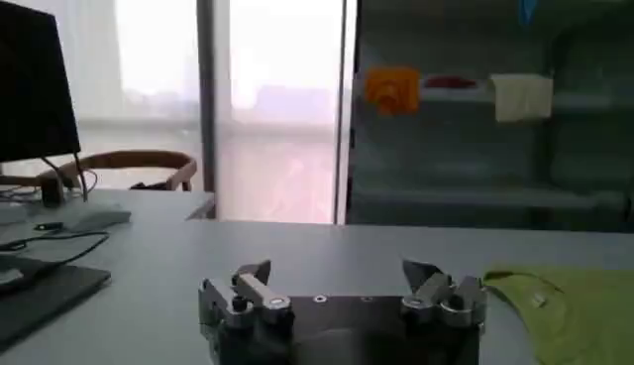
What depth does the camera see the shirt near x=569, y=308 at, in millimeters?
381
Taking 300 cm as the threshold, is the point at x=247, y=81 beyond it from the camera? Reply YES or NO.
NO
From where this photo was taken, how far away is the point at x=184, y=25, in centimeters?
165.0
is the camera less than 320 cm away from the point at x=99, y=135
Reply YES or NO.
YES
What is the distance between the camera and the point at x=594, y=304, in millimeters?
393
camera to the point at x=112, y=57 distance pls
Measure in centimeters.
169.8
